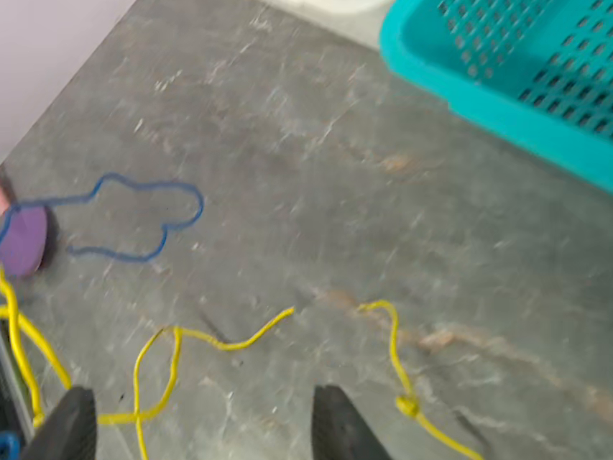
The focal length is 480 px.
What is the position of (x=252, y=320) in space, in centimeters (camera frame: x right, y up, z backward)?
(-4.2, -6.0, -36.9)

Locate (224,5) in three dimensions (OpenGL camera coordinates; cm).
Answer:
(-8.8, 23.0, -49.6)

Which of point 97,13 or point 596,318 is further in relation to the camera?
point 97,13

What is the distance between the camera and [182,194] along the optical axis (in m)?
0.430

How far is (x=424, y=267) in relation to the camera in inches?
13.38

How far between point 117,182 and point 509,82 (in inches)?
13.73

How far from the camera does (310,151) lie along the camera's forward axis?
39.7 centimetres

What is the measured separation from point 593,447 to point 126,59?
0.507 meters

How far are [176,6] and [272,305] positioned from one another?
0.358 metres

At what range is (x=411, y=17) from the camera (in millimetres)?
278

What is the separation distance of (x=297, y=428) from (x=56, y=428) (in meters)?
0.269

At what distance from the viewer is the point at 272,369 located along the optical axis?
353 mm

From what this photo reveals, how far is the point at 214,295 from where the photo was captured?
1.264ft

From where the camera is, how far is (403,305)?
33.7 cm

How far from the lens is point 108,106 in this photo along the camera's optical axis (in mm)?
512

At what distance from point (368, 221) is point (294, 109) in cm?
11.7

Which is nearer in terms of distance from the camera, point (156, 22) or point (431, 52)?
point (431, 52)

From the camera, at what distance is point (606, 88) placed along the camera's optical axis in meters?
0.332

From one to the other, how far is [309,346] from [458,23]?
214 millimetres

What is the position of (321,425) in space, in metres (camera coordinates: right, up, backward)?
(0.001, -0.030, -0.092)

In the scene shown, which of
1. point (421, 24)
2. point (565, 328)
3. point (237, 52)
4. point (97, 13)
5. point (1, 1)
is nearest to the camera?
point (421, 24)

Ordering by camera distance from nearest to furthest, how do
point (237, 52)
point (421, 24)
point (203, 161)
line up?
1. point (421, 24)
2. point (203, 161)
3. point (237, 52)

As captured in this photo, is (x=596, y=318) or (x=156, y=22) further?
(x=156, y=22)
